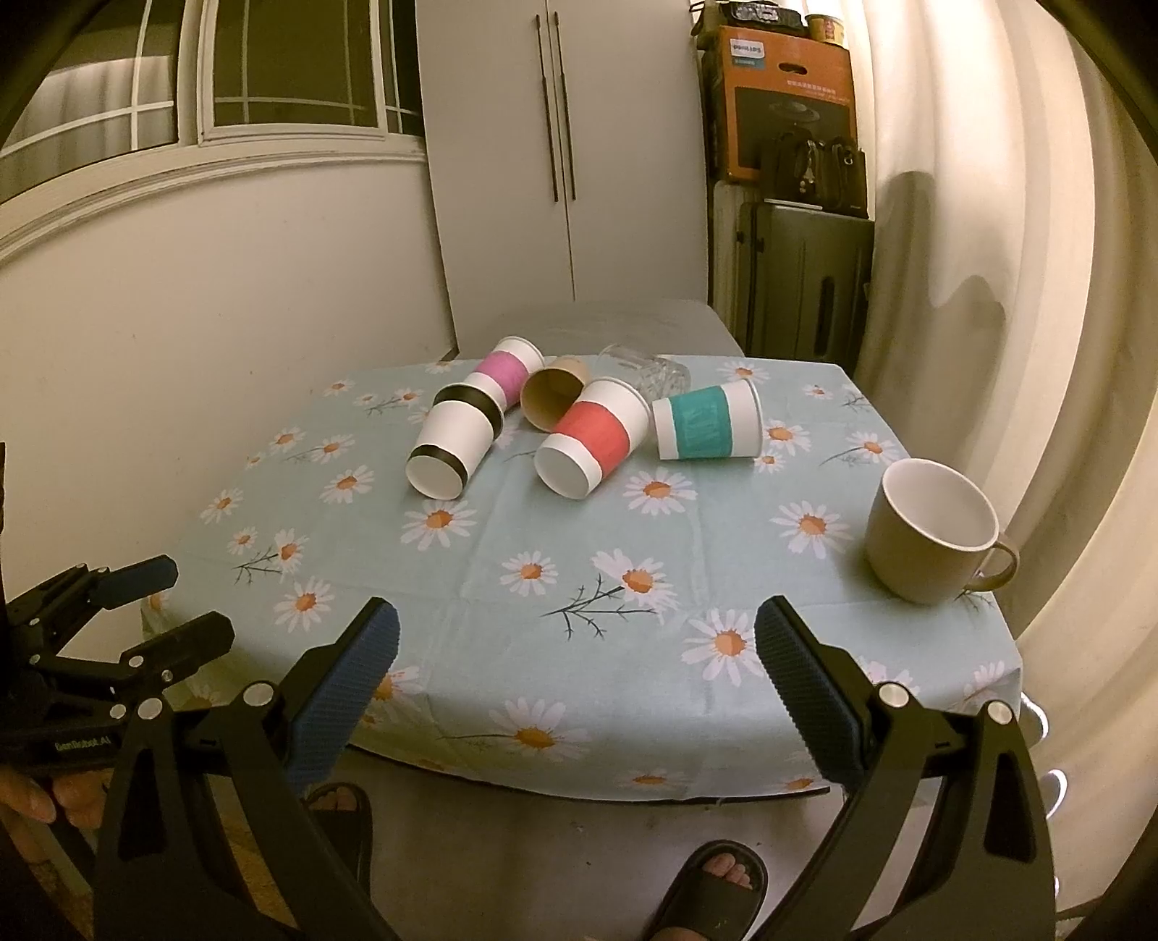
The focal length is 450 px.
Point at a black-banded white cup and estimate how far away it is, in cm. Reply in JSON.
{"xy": [454, 446], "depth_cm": 36.1}
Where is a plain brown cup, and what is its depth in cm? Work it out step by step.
Position in the image: (555, 396)
Endpoints: (528, 419), (577, 357)
Span in the image = √((577 − 528)² + (419 − 357)²) = 79 px
Actual span ≈ 8.1 cm
Depth = focal length × actual span / span in the image = 450 × 8.1 / 79 = 46.1 cm
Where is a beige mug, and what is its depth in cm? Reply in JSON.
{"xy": [935, 539], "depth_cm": 19.8}
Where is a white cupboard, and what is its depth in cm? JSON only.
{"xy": [555, 144], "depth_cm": 121.3}
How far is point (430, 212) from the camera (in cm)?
143.6
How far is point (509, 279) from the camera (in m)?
1.55
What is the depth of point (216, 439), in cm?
66.6
